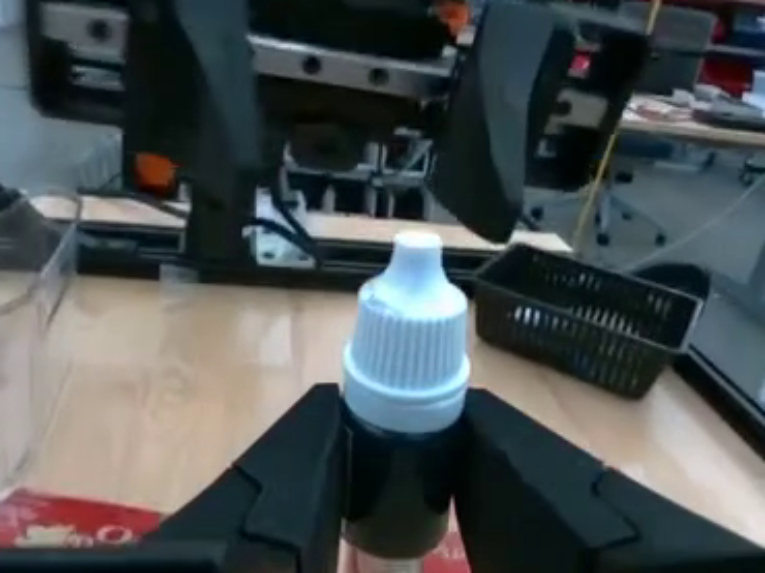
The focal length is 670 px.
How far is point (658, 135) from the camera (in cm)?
210.8
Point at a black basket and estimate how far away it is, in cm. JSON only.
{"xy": [584, 323], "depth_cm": 47.0}
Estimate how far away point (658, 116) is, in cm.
217.6
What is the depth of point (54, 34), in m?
0.19
